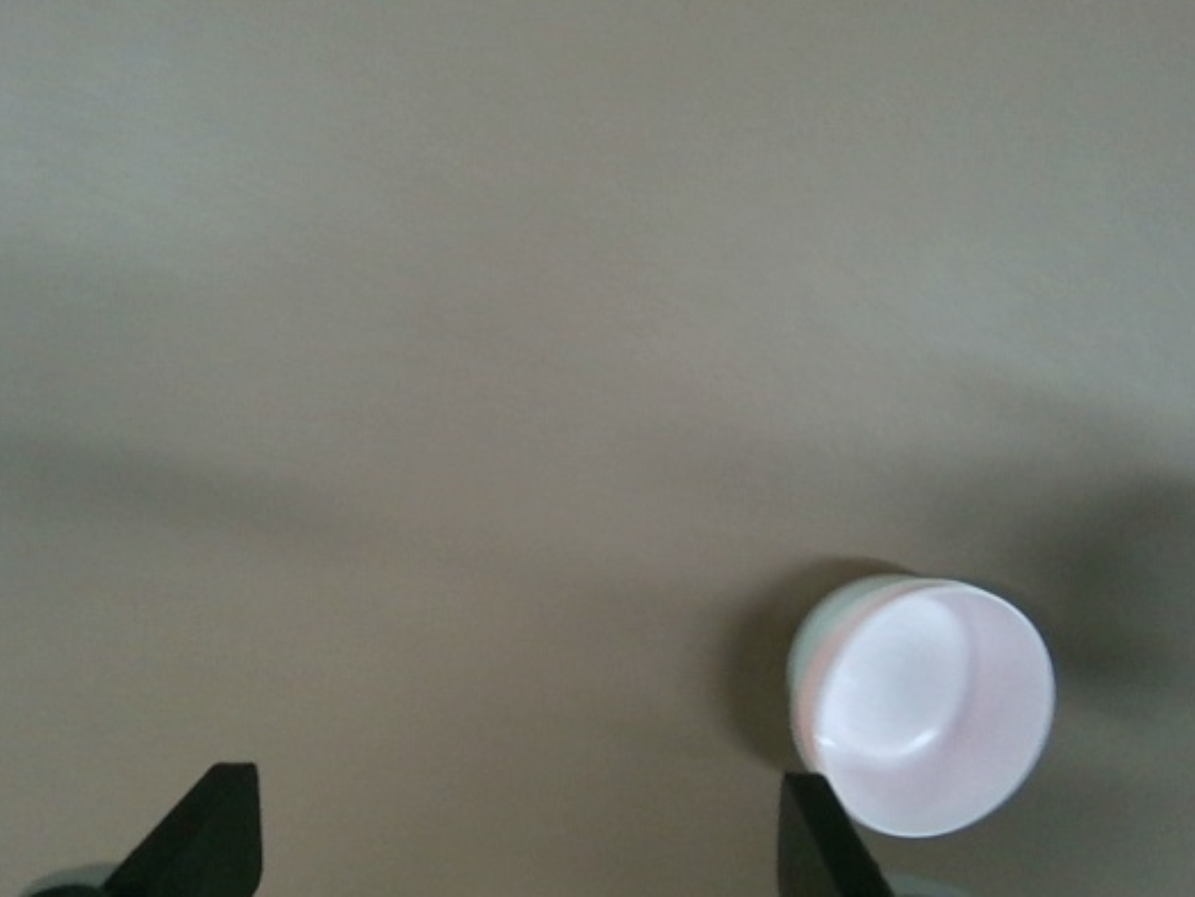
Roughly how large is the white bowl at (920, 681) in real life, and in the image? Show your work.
True size: about 12.4 cm
Edges: (793, 706), (1052, 706)
Size in pixels = 1052 - 793 = 259 px
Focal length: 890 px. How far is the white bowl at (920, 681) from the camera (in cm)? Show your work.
Depth = focal length * true size / size in pixels = 890 * 12.4 / 259 = 42.6 cm
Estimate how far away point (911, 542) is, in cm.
43.1
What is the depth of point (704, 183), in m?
0.393
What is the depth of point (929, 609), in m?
0.405
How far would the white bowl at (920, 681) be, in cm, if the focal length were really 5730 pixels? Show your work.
Depth = focal length * true size / size in pixels = 5730 * 12.4 / 259 = 274.3 cm
